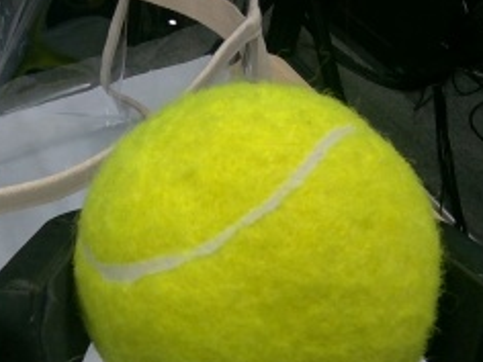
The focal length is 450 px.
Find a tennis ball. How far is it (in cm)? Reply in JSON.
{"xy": [258, 254], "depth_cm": 6.0}
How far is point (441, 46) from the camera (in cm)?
147.2
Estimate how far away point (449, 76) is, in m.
1.549
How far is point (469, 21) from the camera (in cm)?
150.5
